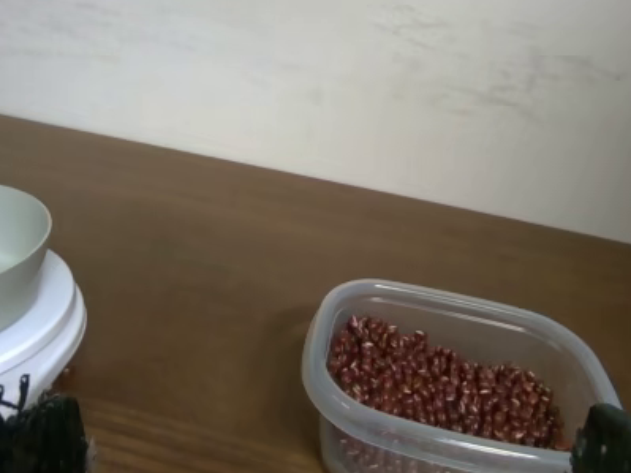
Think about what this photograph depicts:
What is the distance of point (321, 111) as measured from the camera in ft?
1.955

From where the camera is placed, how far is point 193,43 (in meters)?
0.583

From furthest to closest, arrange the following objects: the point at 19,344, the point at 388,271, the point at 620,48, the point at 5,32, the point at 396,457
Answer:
the point at 5,32 > the point at 620,48 > the point at 388,271 > the point at 19,344 > the point at 396,457

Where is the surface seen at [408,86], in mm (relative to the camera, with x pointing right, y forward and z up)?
(104, 567, 167)

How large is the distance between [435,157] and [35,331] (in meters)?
0.453

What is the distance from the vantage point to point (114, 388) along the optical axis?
0.309 metres

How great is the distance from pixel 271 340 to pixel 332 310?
3.78 inches

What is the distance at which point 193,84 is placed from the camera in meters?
0.605

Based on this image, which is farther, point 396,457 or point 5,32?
point 5,32

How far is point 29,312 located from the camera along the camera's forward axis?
11.70 inches

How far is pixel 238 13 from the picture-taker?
1.838 feet

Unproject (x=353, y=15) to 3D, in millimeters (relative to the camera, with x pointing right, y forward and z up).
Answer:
(41, 542, 235)

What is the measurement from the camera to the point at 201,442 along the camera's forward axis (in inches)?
11.26

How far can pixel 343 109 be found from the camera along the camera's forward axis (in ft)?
1.938

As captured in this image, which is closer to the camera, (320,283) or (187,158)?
(320,283)

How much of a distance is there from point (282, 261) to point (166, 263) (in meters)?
0.098

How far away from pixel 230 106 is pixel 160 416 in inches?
15.97

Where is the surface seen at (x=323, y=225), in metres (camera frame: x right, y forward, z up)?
(0.009, 0.530, 0.011)

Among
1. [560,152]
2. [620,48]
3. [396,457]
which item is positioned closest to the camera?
[396,457]

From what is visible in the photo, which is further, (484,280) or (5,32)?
(5,32)

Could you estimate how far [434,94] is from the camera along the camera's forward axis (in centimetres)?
56.6

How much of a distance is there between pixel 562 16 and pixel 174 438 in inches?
20.48

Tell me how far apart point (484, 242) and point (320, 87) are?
0.253 m
